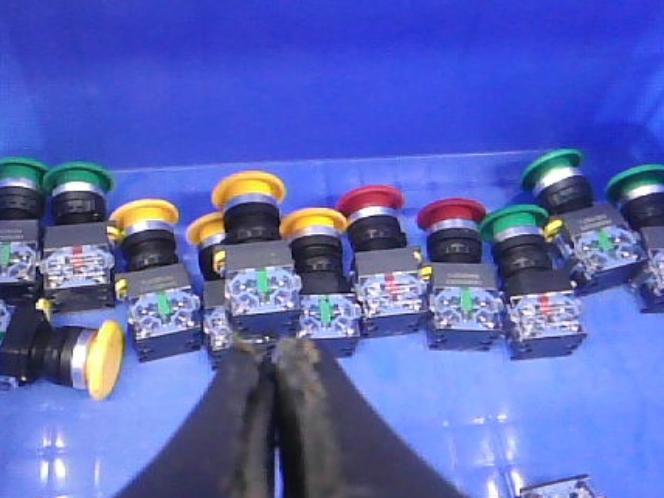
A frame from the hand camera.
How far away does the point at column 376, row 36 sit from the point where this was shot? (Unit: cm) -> 38.9 cm
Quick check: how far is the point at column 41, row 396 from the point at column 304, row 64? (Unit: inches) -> 8.5 in
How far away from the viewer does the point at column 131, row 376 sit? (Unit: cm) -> 38.4 cm
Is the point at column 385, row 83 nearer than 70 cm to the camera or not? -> Yes
